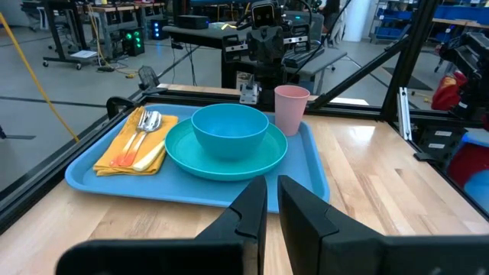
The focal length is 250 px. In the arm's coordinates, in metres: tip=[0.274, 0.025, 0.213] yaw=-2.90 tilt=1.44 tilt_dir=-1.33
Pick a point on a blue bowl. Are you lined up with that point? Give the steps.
Blue bowl: pixel (230, 125)
Going straight down, the gripper lands: below the image
Offset right in the image ≈ -0.037 m
Offset up in the image ≈ 0.395 m
Image right, in the arm's axes = (cos(yaw), sin(yaw)) = (cos(-2.90), sin(-2.90)) = (-0.971, -0.239)
Image up, in the arm's axes = (-sin(yaw), cos(yaw)) = (0.239, -0.971)
Move = offset right × image right + offset up × image up = -0.037 × (-0.971, -0.239) + 0.395 × (0.239, -0.971) = (0.130, -0.375) m
Target = tip + move = (0.274, 0.025) + (0.130, -0.375) = (0.404, -0.350) m
Length of the move = √(0.130² + (-0.375)²) = 0.397 m
Lined up (within 0.02 m)? 0.397 ≥ 0.02, so no
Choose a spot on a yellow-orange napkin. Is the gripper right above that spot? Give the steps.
Yellow-orange napkin: pixel (105, 170)
Going straight down, the gripper lands: below the image
Offset right in the image ≈ -0.249 m
Offset up in the image ≈ 0.270 m
Image right, in the arm's axes = (cos(yaw), sin(yaw)) = (cos(-2.90), sin(-2.90)) = (-0.971, -0.239)
Image up, in the arm's axes = (-sin(yaw), cos(yaw)) = (0.239, -0.971)
Move = offset right × image right + offset up × image up = -0.249 × (-0.971, -0.239) + 0.270 × (0.239, -0.971) = (0.306, -0.203) m
Target = tip + move = (0.274, 0.025) + (0.306, -0.203) = (0.580, -0.178) m
Length of the move = √(0.306² + (-0.203)²) = 0.367 m
Lined up (within 0.02 m)? 0.367 ≥ 0.02, so no
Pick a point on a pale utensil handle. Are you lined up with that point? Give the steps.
Pale utensil handle: pixel (147, 160)
Going straight down, the gripper lands: below the image
Offset right in the image ≈ -0.184 m
Offset up in the image ≈ 0.296 m
Image right, in the arm's axes = (cos(yaw), sin(yaw)) = (cos(-2.90), sin(-2.90)) = (-0.971, -0.239)
Image up, in the arm's axes = (-sin(yaw), cos(yaw)) = (0.239, -0.971)
Move = offset right × image right + offset up × image up = -0.184 × (-0.971, -0.239) + 0.296 × (0.239, -0.971) = (0.249, -0.243) m
Target = tip + move = (0.274, 0.025) + (0.249, -0.243) = (0.523, -0.218) m
Length of the move = √(0.249² + (-0.243)²) = 0.348 m
Lined up (within 0.02 m)? 0.348 ≥ 0.02, so no
